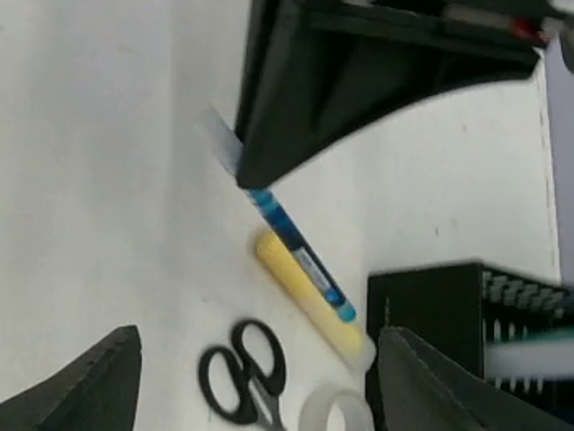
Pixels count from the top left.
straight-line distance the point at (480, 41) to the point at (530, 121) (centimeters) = 46.2
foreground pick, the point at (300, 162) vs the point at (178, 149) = point at (300, 162)
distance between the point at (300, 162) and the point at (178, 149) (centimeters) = 12.5
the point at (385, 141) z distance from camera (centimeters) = 48.8
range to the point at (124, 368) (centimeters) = 12.8
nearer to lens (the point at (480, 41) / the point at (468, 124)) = point at (480, 41)
